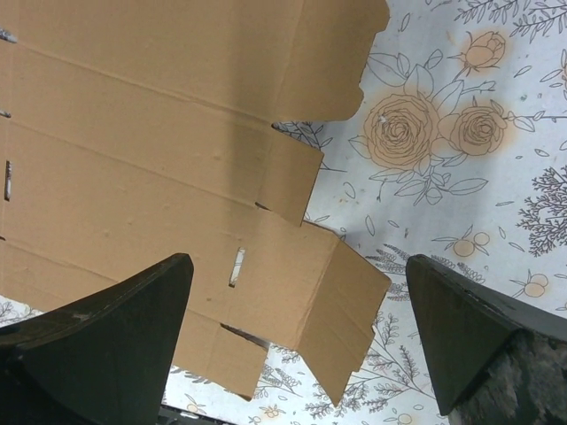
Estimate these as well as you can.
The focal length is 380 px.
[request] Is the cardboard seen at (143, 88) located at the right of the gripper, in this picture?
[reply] nope
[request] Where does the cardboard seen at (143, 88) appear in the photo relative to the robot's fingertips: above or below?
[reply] above
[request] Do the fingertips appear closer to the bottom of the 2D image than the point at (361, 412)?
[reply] nope
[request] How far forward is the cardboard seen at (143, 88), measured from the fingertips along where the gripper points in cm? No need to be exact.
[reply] 13 cm
